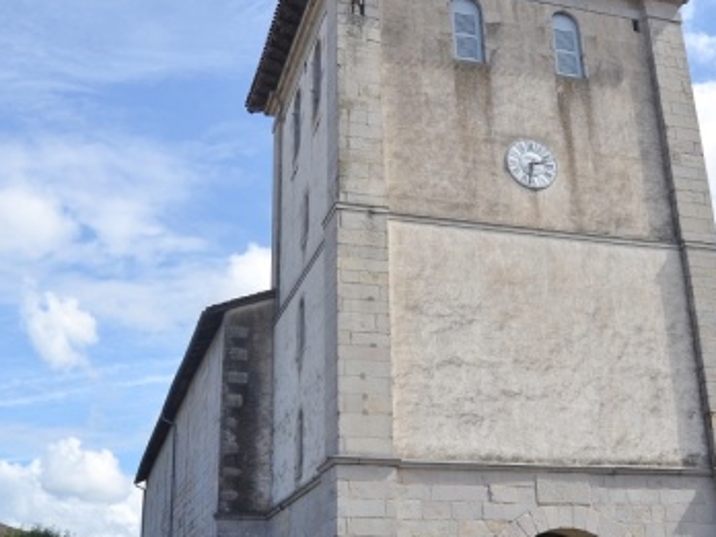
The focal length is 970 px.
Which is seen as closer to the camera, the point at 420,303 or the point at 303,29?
the point at 420,303

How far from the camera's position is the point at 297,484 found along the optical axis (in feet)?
61.5

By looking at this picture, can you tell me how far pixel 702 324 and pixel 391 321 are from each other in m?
6.10

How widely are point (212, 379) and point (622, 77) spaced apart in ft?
39.5

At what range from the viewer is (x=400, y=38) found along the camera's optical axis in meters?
19.3

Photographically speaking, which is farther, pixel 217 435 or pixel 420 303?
pixel 217 435

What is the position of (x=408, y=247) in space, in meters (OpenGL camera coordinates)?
(0.92, 0.37, -17.58)

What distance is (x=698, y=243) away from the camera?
62.4 ft

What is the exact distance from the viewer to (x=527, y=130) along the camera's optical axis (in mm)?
19159

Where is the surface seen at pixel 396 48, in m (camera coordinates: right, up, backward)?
(0.76, 4.37, -19.20)

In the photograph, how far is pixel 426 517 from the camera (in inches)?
624

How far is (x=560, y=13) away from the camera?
808 inches

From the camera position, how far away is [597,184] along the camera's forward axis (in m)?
19.1

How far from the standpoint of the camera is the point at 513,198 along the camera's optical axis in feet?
60.6

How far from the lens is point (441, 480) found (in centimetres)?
1615

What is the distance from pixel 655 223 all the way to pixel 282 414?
870 cm

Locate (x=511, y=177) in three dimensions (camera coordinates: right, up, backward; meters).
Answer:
(2.96, 1.75, -18.65)

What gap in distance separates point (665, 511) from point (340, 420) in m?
6.01

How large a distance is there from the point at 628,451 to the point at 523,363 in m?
2.43

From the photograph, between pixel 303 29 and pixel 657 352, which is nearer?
pixel 657 352

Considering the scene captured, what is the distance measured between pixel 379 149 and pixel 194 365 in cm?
1234
